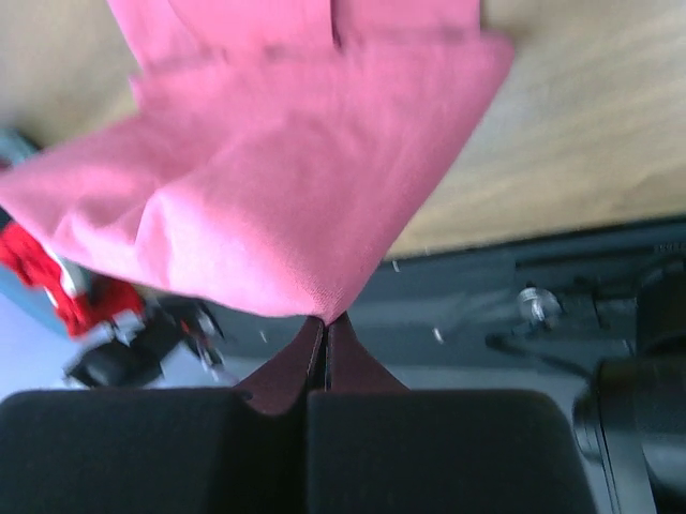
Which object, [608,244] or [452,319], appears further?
[452,319]

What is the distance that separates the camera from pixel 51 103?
1.432 ft

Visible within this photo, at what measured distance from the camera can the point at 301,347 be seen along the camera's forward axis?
10.5 cm

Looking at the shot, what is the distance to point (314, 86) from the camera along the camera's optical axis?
0.258 metres

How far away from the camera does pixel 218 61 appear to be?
294 mm

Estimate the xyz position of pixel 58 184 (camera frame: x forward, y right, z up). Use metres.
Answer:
(0.262, -0.181, 0.047)

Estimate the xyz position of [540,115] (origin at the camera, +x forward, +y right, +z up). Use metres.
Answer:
(0.228, 0.106, 0.079)

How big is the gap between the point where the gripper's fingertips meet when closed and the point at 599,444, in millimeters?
125

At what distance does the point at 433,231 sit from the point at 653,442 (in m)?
0.186

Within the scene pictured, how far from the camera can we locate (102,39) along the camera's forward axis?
34.6 centimetres

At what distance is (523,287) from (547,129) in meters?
0.117

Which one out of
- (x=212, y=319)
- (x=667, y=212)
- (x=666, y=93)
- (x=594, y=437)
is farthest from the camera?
(x=212, y=319)

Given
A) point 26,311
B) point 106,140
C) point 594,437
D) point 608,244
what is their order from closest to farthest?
1. point 594,437
2. point 608,244
3. point 106,140
4. point 26,311

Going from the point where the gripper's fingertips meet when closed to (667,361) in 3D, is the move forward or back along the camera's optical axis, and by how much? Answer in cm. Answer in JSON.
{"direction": "forward", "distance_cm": 1.9}

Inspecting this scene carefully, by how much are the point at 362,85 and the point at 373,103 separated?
1.4cm

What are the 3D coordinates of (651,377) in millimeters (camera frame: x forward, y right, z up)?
(166, 122, -47)

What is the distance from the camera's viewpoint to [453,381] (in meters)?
0.403

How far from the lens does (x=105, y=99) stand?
392 mm

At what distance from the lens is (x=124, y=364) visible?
0.529 m

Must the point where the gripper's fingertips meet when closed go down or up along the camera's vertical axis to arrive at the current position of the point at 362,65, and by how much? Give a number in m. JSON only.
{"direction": "up", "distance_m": 0.132}

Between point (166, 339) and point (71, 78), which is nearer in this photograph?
point (71, 78)

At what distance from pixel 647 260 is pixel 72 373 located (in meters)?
0.597

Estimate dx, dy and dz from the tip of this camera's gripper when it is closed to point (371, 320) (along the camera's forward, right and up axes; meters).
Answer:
(0.258, 0.031, -0.040)

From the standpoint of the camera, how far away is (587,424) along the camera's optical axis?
17.6 centimetres

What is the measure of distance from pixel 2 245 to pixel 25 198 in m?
0.363

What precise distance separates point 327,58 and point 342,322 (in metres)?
0.189
